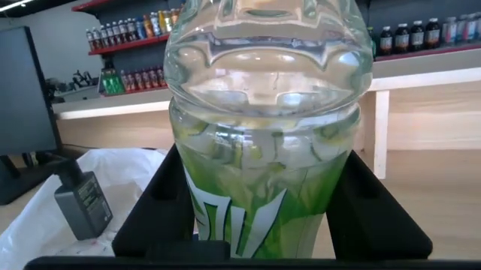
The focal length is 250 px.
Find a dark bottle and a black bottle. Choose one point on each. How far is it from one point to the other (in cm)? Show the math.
Dark bottle: pixel (433, 28), depth: about 140.8 cm
Black bottle: pixel (80, 199), depth: about 37.4 cm
Offset across the image: about 154.6 cm
Depth offset = 140.8 - 37.4 = 103.4 cm
Distance = sqrt(offset across the image^2 + depth offset^2) = sqrt(154.6^2 + 103.4^2) = 186.0 cm
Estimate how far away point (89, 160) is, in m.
0.45
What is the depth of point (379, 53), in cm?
156.0
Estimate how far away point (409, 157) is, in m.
0.43
